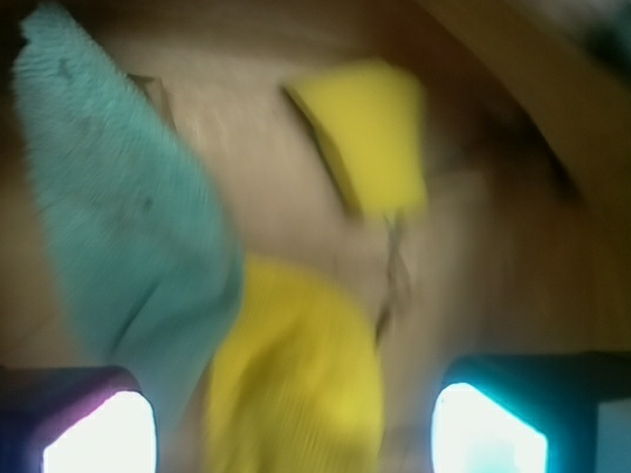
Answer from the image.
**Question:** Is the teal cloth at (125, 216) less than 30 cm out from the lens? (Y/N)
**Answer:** Y

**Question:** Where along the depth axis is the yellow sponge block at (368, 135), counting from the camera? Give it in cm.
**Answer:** 13.3 cm

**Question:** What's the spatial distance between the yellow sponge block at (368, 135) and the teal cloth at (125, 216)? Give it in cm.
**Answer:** 8.7 cm

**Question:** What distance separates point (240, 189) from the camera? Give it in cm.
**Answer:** 14.8 cm

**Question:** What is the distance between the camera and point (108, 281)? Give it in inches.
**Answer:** 5.2 in

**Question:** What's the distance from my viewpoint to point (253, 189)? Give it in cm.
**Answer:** 15.0 cm

